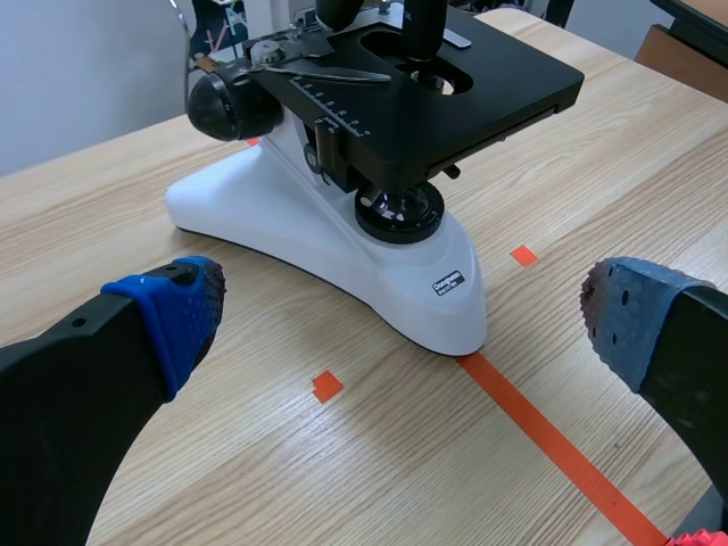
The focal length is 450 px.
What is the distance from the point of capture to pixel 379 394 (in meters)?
0.324

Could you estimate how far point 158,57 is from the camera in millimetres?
1415

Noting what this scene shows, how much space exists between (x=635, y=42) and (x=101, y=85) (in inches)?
74.13

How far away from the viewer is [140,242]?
0.410 m

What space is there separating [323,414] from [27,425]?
264 mm

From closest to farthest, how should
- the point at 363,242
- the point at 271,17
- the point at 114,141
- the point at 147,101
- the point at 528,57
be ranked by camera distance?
the point at 528,57 < the point at 363,242 < the point at 114,141 < the point at 271,17 < the point at 147,101

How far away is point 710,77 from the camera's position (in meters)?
0.738

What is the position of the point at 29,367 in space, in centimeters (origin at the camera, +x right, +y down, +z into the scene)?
(-4.7, 1.2, 6.2)

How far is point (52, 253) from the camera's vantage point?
400 millimetres

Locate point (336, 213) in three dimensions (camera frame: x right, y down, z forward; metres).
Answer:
(-0.024, -0.051, 0.335)

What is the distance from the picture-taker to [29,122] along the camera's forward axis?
104.6 centimetres

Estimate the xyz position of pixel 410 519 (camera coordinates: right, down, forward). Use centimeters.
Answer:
(2.6, 14.7, 27.5)

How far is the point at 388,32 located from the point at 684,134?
1.493 feet

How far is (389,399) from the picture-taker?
0.322m

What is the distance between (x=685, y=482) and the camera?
290 mm

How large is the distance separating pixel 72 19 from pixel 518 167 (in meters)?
1.219

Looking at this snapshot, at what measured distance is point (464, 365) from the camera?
34.0 centimetres

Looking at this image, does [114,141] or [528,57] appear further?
[114,141]

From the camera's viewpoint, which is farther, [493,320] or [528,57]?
[493,320]

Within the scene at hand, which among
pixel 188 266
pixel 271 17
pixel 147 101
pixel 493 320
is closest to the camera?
pixel 188 266

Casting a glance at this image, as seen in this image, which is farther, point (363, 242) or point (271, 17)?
point (271, 17)

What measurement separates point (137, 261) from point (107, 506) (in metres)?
0.205

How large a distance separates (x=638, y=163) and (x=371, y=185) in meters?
0.365
